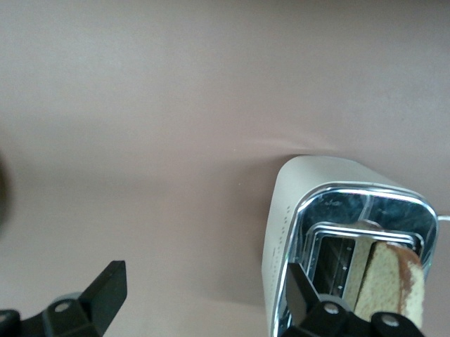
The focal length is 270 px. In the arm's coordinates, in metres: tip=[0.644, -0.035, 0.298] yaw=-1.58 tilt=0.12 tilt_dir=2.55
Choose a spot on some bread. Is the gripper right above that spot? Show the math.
Bread: pixel (392, 286)
Going straight down, the gripper lands at: (230, 167)
Error right in the picture ≈ 0.156 m
Error up in the picture ≈ -0.062 m
Picture right, in the arm's axes = (cos(yaw), sin(yaw)) = (cos(-1.58), sin(-1.58)) = (-0.009, -1.000)
Picture up, in the arm's axes = (-sin(yaw), cos(yaw)) = (1.000, -0.009)
Move = error right × picture right + error up × picture up = 0.156 × (-0.009, -1.000) + (-0.062) × (1.000, -0.009) = (-0.063, -0.155) m
New position = tip + move = (0.644, -0.035) + (-0.063, -0.155) = (0.581, -0.190) m
Distance to move = √((-0.063)² + (-0.155)²) = 0.167 m
Lined up (within 0.02 m)? 0.167 ≥ 0.02, so no
